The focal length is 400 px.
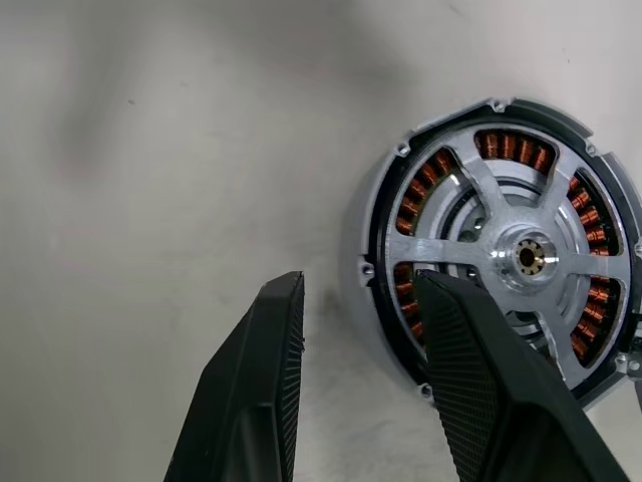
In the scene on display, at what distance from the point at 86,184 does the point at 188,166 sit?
29 mm

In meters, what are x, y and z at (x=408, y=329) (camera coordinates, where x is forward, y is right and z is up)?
(0.107, 0.025, -0.025)

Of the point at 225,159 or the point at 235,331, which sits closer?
the point at 235,331

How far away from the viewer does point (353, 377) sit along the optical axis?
117mm

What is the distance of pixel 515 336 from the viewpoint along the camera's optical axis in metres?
0.066

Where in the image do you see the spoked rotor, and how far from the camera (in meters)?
(528, 259), 0.110 meters

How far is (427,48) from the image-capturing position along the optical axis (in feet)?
0.473

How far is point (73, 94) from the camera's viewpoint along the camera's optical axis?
4.57 inches

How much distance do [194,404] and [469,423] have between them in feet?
0.151

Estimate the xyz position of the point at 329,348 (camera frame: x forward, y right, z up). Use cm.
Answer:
(11.9, 0.4, -3.3)

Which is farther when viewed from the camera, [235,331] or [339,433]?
[339,433]

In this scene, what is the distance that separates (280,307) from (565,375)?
86mm

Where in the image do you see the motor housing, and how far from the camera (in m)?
(374, 216), 0.111 m

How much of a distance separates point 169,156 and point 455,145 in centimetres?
8.4

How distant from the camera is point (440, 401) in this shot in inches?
3.20

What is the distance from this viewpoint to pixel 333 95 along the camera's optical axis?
13.4 cm

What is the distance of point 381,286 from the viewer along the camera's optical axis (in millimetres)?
106

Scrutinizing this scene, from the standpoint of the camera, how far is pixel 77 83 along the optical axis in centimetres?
11.7
